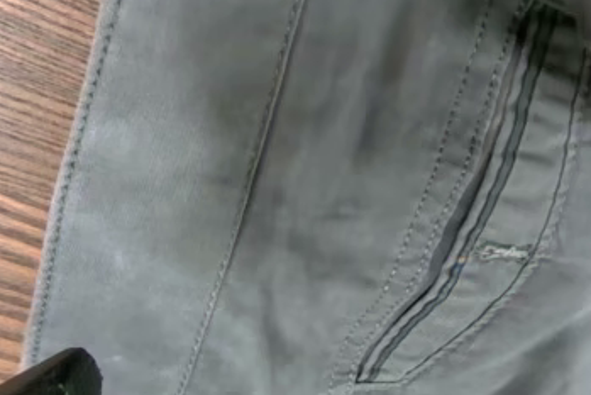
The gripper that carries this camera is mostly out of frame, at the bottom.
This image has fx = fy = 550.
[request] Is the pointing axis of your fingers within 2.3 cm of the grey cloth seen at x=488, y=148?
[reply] No
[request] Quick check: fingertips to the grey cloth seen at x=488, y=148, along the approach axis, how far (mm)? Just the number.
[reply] 87
